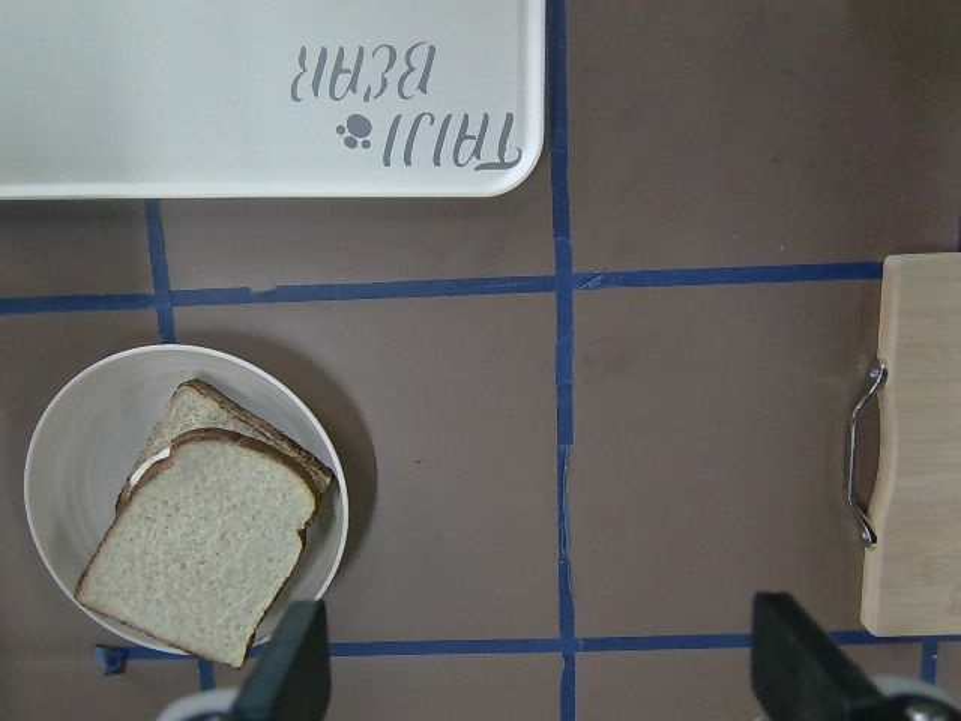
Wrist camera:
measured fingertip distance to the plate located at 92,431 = 377 mm
